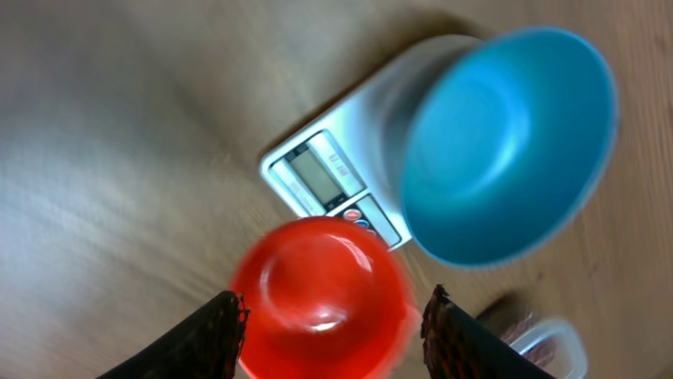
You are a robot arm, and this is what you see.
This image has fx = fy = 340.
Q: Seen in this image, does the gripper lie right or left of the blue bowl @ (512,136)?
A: left
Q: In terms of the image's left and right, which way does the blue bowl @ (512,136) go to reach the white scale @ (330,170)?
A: left
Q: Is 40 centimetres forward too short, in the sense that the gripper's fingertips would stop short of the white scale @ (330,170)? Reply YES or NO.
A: NO
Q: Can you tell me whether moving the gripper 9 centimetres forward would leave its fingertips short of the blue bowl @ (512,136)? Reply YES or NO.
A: YES
